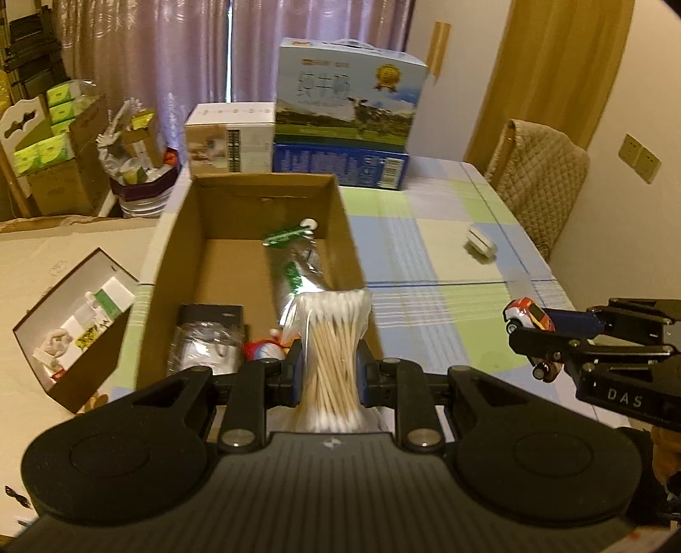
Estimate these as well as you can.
Please tell me the depth of the surface at (507, 193) as seen from the camera. -> roughly 865 mm
Please tell me the depth of the surface at (333, 429) as seen from the camera. -> roughly 112 mm
Please tell me the depth of the surface at (532, 316) as seen from the camera. -> roughly 180 mm
Please tell me the depth of the surface at (373, 402) as seen from the camera. -> roughly 99 mm
Please tell me the depth of the surface at (401, 337) as seen from the camera. -> roughly 438 mm
Please tell me the depth of the surface at (387, 229) as seen from the camera. -> roughly 599 mm
